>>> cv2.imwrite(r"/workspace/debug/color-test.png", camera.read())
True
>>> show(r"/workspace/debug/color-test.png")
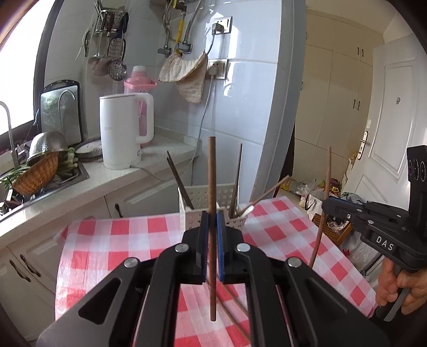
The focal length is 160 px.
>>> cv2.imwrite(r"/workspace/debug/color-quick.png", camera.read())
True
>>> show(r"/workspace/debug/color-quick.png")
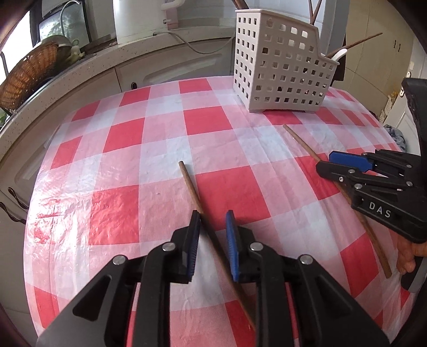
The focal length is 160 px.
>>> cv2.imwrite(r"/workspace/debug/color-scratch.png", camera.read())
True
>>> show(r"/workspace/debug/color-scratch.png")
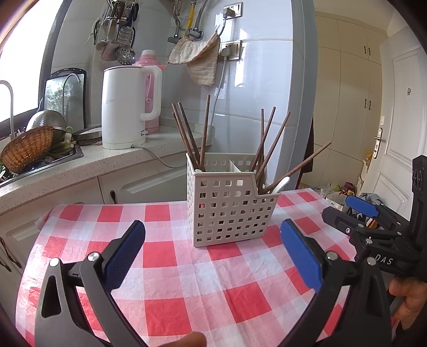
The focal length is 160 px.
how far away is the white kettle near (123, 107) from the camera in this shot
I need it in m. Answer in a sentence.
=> From the look of it, the white kettle near (123, 107) is 0.385 metres from the camera.
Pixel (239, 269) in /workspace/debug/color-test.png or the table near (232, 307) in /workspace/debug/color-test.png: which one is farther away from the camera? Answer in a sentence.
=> Ranking pixel (239, 269) in /workspace/debug/color-test.png and the table near (232, 307) in /workspace/debug/color-test.png by depth, the farther comes out as the table near (232, 307) in /workspace/debug/color-test.png.
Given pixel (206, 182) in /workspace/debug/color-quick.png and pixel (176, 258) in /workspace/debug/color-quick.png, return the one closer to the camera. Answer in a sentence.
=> When pixel (206, 182) in /workspace/debug/color-quick.png and pixel (176, 258) in /workspace/debug/color-quick.png are compared by distance to the camera, the closer is pixel (176, 258) in /workspace/debug/color-quick.png.
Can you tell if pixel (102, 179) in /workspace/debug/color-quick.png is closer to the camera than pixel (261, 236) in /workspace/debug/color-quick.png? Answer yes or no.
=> No.
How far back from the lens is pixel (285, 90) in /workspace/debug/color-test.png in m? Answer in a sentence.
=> Seen from the camera, pixel (285, 90) in /workspace/debug/color-test.png lies at a depth of 0.582 metres.
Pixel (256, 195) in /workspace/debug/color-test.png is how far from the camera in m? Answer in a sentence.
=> Pixel (256, 195) in /workspace/debug/color-test.png lies at roughly 0.751 metres from the camera.
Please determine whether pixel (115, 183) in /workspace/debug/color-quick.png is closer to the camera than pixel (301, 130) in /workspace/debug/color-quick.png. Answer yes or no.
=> Yes.
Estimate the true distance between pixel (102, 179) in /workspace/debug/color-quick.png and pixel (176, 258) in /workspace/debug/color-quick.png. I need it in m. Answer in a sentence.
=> Pixel (102, 179) in /workspace/debug/color-quick.png and pixel (176, 258) in /workspace/debug/color-quick.png sit about 0.133 metres from each other.
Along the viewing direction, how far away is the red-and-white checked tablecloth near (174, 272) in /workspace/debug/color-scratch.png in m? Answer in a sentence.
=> The red-and-white checked tablecloth near (174, 272) in /workspace/debug/color-scratch.png is at a depth of 0.216 metres.
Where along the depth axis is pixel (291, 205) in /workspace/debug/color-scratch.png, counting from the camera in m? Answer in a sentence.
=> The camera is separated from pixel (291, 205) in /workspace/debug/color-scratch.png by 0.423 metres.
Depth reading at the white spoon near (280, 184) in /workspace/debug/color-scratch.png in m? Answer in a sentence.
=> The distance from the camera to the white spoon near (280, 184) in /workspace/debug/color-scratch.png comes out to 0.252 metres.
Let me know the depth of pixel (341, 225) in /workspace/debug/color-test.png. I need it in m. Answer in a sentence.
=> The range from the camera to pixel (341, 225) in /workspace/debug/color-test.png is 1.018 metres.
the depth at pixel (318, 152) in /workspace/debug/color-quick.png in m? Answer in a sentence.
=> The distance between the lens and pixel (318, 152) in /workspace/debug/color-quick.png is 0.178 metres.
